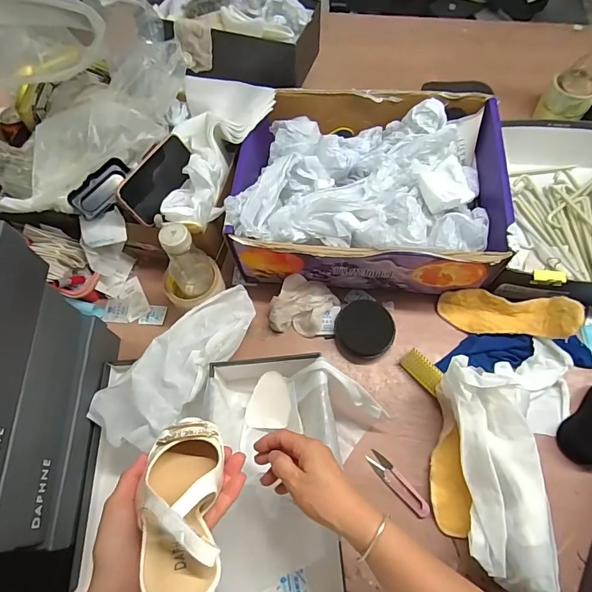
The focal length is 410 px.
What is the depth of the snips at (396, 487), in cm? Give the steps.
Opposite edges: (371, 449), (430, 513)
Real span ≈ 12.1 cm
Apparent span = √((430 − 371)² + (513 − 449)²) = 87 px
Depth = focal length × real span / apparent span = 410 × 12.1 / 87 = 57.0 cm
